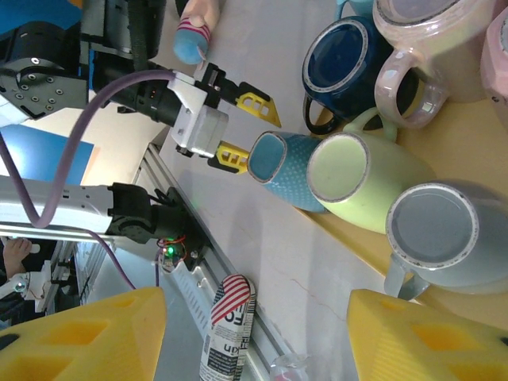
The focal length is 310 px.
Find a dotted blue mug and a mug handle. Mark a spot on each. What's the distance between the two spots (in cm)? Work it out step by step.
Dotted blue mug: at (279, 156), depth ≈ 29.4 cm
Mug handle: at (401, 61), depth ≈ 22.6 cm
Gap across the image ≈ 10.4 cm
Depth gap = 29.4 - 22.6 = 6.8 cm
Total distance = √(gap across the image² + depth gap²) = √(10.4² + 6.8²) = 12.4 cm
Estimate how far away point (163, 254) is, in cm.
61.6
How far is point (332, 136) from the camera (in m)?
0.252
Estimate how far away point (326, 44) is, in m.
0.302
